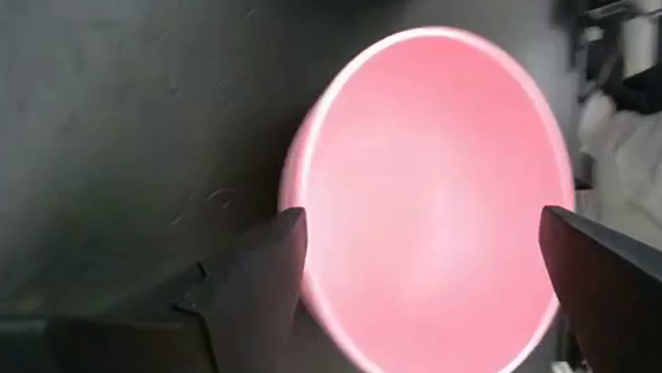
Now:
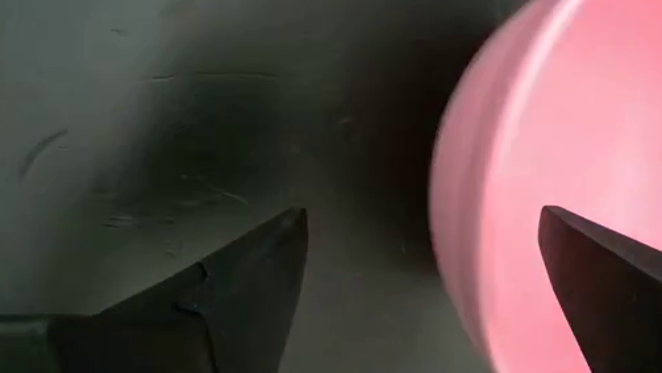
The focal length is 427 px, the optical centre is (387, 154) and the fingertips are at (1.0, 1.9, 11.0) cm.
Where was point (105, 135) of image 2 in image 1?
[13, 228]
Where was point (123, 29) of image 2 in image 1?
[22, 148]
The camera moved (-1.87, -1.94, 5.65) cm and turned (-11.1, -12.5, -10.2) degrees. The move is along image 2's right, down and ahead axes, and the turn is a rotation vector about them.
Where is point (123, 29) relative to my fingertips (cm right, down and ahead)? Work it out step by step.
Same point in image 1: (22, 148)
Lens distortion: small
Corrected for the turn = (22, 148) rotated by (11.1, 12.5, 10.2) degrees = (163, 20)
Disparity in x = 163 - 123 = 40 px
Pixels from centre = 163 - 387 = -224 px
Depth = (focal length · move right - pixels from centre · move ahead) / disparity = (427 · (-1.87) - (-224) · 5.65) / 40 = (-798.49 - (-1265.6)) / 40 = 467.11 / 40 = 11.7 cm
Right of the camera = (x - centre x) · depth / focal length = (123 - 387) · 11.7 / 427 = -7.2 cm
Down from the camera = (y - centre y) · depth / focal length = (29 - 154) · 11.7 / 427 = -3.4 cm
Offset = (right, down, depth) - fingertips = (-7.2, -3.4, 11.7) - (1.0, 1.9, 11.0) = (-8.2, -5.3, 0.7) cm
Between the fingers? no
